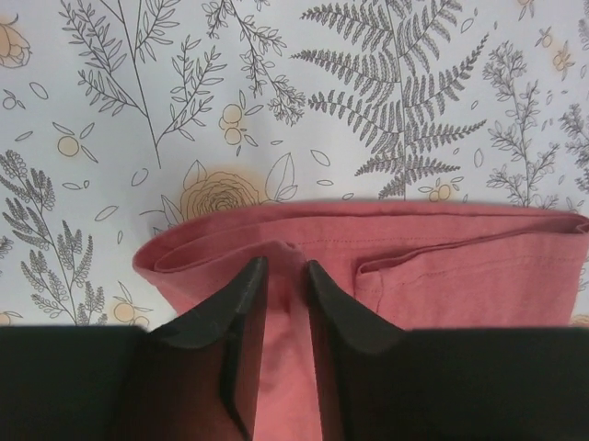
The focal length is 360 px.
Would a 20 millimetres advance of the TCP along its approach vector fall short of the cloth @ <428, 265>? Yes
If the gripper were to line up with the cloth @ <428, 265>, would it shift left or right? For the cloth @ <428, 265>, it's right.
